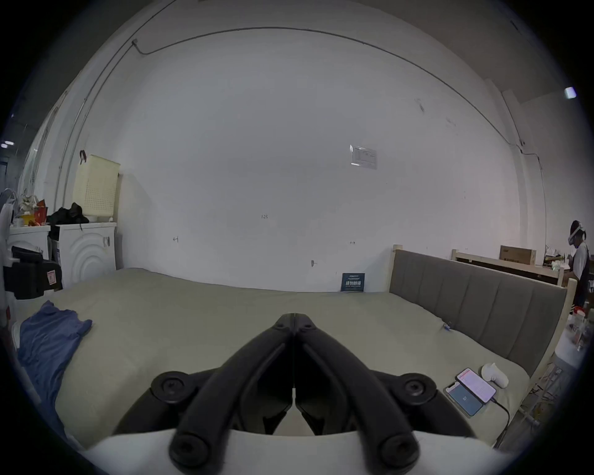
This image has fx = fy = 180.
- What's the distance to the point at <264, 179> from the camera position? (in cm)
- 109.1 cm
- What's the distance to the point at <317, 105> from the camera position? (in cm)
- 108.5 cm
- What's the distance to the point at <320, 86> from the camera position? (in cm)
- 107.3 cm
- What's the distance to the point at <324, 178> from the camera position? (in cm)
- 113.0 cm
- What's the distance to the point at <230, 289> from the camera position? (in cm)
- 100.3 cm
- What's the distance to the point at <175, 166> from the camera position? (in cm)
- 101.8 cm
